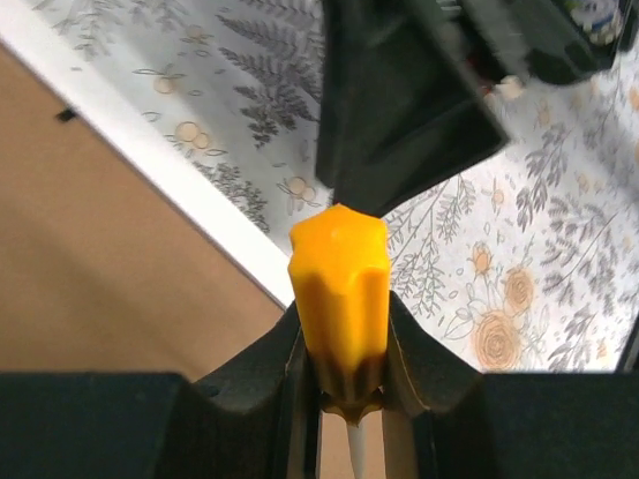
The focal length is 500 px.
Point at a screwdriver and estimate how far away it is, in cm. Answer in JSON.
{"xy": [338, 261], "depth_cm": 7.7}
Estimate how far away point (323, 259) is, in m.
0.08
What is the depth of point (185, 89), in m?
0.24
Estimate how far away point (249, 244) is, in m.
0.22
